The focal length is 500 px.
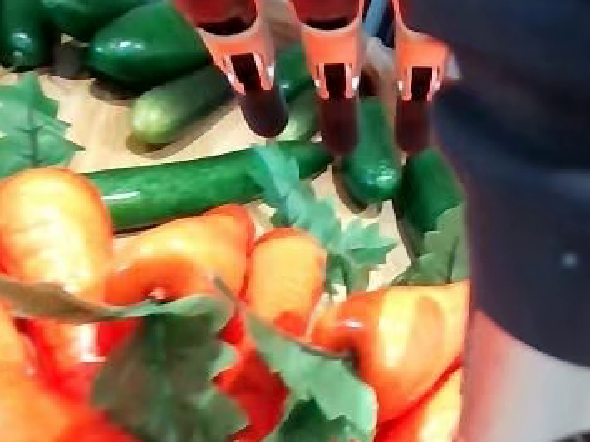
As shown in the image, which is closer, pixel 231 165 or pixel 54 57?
pixel 231 165

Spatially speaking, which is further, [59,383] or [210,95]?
[210,95]

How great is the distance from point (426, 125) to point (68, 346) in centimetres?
17.0

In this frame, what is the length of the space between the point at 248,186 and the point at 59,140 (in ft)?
0.350

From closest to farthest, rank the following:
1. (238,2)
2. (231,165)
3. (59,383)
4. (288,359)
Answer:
1. (238,2)
2. (288,359)
3. (59,383)
4. (231,165)

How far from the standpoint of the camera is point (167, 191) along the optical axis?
330mm

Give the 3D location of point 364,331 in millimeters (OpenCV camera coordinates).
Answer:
(25, 39, 175)

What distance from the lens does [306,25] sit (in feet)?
0.466

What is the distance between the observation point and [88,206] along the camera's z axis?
0.267 metres

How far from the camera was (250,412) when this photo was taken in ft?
0.564

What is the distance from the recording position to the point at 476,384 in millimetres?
75

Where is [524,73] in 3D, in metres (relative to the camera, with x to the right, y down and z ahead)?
(0.024, -0.016, 0.051)

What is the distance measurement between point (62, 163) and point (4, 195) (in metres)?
0.062

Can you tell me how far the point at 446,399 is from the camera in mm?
176

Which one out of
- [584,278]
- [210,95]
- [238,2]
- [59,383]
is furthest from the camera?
[210,95]

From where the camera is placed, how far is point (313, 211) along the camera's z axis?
1.059ft

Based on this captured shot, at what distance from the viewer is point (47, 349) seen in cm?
22.7

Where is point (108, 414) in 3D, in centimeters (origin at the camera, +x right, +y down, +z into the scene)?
(-6.5, 7.0, 19.2)

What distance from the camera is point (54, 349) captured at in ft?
0.741

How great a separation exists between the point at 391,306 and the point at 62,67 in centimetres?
40.6

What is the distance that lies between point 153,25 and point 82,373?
11.90 inches

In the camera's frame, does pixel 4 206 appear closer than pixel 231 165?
Yes

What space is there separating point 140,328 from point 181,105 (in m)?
0.242
